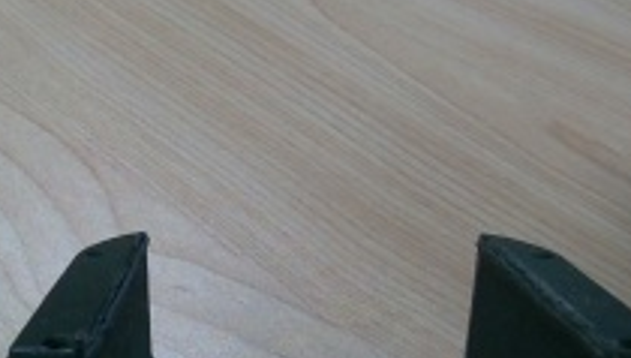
Q: How far from the spot at pixel (353, 85) is the spot at pixel (440, 115)? Report lengths in cm. A rough figure will do. Leave out the unit.
A: 3
Q: How far from the spot at pixel (211, 172) is the spot at pixel (7, 4)? Report lengths in cm. A rough figure will do. Leave out the unit.
A: 10
Q: How far from the spot at pixel (515, 10) is the spot at pixel (127, 133)? Report lengths in cm. A rough figure will do. Leave out the unit.
A: 14
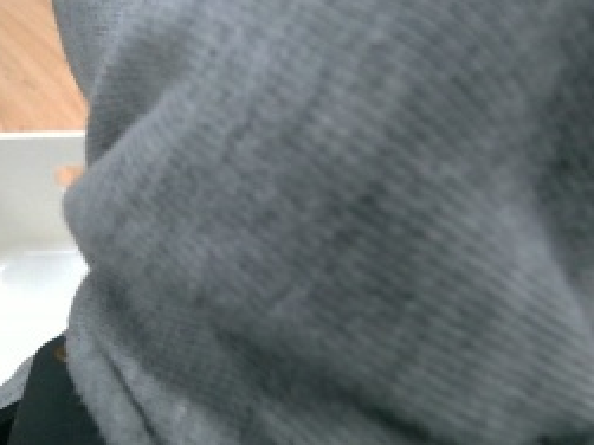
Q: How far from the spot at pixel (13, 84) is the spot at pixel (403, 434)? Report lengths in cm. A rough figure will do. Leave out the unit.
A: 41
Q: How far from the spot at pixel (41, 308) is the spot at pixel (107, 98)? Report lengths in cm. A rough figure will do. Leave out the unit.
A: 26
Q: How far from the spot at pixel (46, 216) is the spot at pixel (528, 8)? Report lengths in cm. A rough figure will do. Leave out the unit.
A: 29
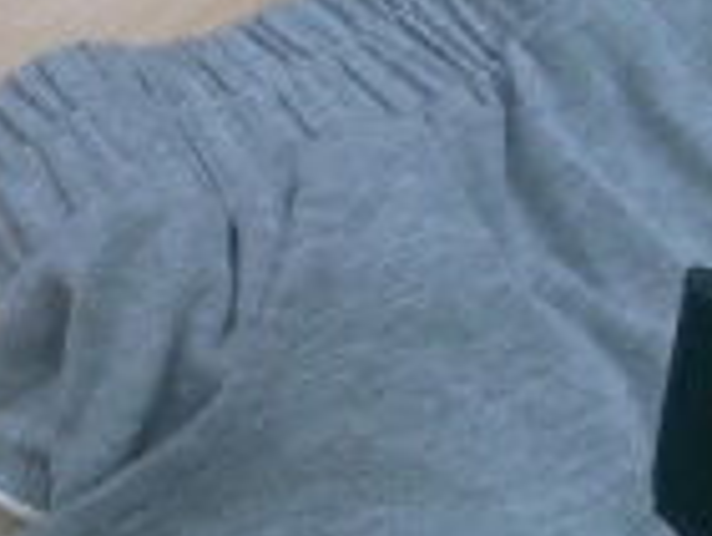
Q: How far from the spot at pixel (527, 37) is the spot at pixel (285, 412)? Report lengths in cm. A rough figure will do. Leave out the unit.
A: 9
Q: How far from the spot at pixel (138, 513) is the spot at pixel (568, 32)? Report lengths in cm. A rough figure will do. Leave out the unit.
A: 12
Q: How far from the spot at pixel (290, 260) is the spot at pixel (598, 361)? Report lengths in cm. A rough figure will do. Leave out the unit.
A: 6
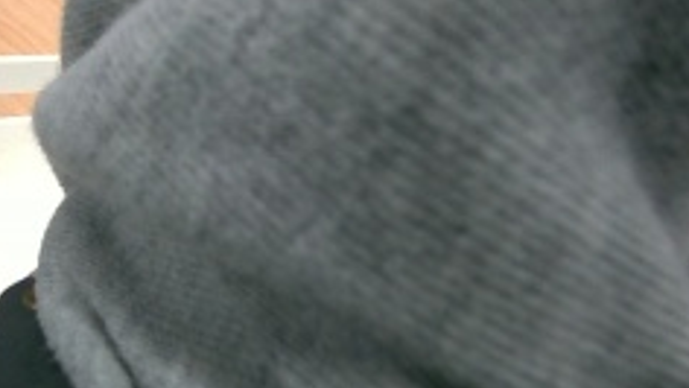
Q: How far from the spot at pixel (427, 231) is the spot at pixel (150, 316)? Report lengths in cm. A rough figure will do. Leave out the unit.
A: 3
Q: How far from the spot at pixel (24, 234) is the spot at pixel (188, 100)? Report lengths in cm. A rough figure will do. Leave out the unit.
A: 32
Q: How far from the spot at pixel (191, 196) is the spot at pixel (553, 173)? Report lengths in cm. A rough figure will do. Leave out the unit.
A: 3
